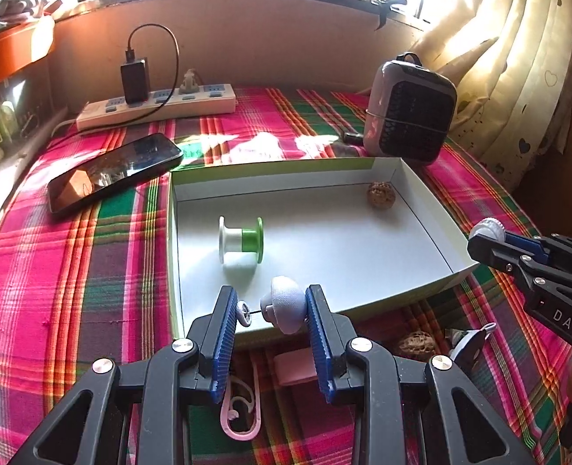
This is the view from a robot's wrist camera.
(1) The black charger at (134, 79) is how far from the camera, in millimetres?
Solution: 302 mm
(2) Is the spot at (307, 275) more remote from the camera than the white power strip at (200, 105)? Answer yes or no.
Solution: no
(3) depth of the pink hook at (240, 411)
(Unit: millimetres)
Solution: 131 mm
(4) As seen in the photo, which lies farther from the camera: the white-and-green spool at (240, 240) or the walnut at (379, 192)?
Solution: the walnut
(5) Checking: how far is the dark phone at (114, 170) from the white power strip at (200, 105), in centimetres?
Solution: 17.3 cm
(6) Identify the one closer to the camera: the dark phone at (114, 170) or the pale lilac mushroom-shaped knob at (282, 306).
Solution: the pale lilac mushroom-shaped knob
